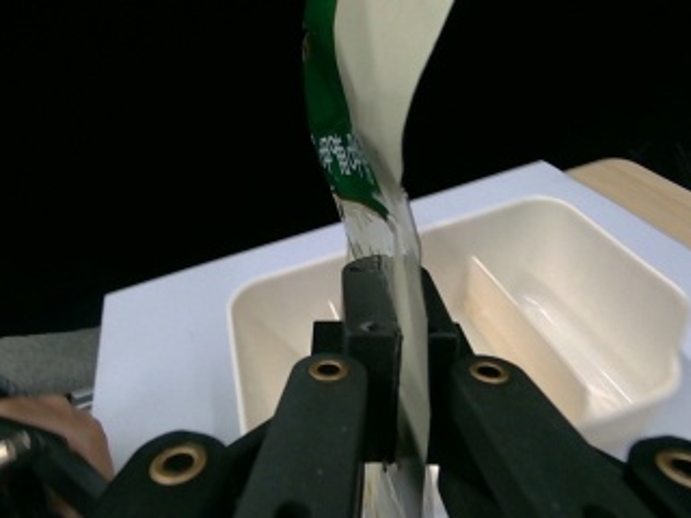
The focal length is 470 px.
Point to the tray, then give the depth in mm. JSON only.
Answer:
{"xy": [633, 281], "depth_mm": 280}

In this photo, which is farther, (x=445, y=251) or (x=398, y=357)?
(x=445, y=251)

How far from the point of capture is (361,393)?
66 mm

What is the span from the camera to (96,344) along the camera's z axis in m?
1.36

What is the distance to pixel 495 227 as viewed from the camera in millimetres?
334

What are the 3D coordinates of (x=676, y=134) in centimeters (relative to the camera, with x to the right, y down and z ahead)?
(86.2, -32.4, 123.6)

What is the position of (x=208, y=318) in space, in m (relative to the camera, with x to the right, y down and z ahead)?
(-0.124, 0.054, 0.420)

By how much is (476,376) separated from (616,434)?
9.83 inches

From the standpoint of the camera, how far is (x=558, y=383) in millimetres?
268

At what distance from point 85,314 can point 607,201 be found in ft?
3.80

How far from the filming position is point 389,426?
3.14 inches

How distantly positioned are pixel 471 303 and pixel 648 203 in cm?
26.4

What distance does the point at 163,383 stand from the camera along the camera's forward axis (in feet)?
1.21

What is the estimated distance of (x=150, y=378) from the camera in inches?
14.77

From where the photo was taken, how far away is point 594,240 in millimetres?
301

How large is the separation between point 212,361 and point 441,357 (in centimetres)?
33.6

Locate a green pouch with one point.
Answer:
(359, 130)

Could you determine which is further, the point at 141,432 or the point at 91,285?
the point at 91,285

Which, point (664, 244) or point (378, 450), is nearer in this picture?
point (378, 450)
